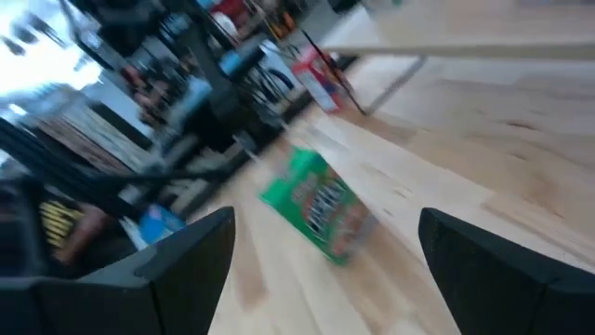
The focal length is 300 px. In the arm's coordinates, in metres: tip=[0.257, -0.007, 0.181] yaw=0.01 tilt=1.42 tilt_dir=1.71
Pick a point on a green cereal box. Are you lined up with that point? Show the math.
Green cereal box: pixel (309, 194)
Where the gripper would land if lowered vertically: below the picture
Offset right in the picture ≈ -0.073 m
Offset up in the picture ≈ 0.165 m
Picture right, in the arm's axes = (cos(yaw), sin(yaw)) = (cos(0.01), sin(0.01)) = (1.000, 0.010)
Picture up, in the arm's axes = (-sin(yaw), cos(yaw)) = (-0.010, 1.000)
Move = offset right · picture right + offset up · picture up = -0.073 · (1.000, 0.010) + 0.165 · (-0.010, 1.000) = (-0.075, 0.164) m
New position = tip + move = (0.257, -0.007) + (-0.075, 0.164) = (0.182, 0.157) m
Length of the move = √((-0.075)² + 0.164²) = 0.180 m
Lined up (within 0.02 m)? 0.180 ≥ 0.02, so no
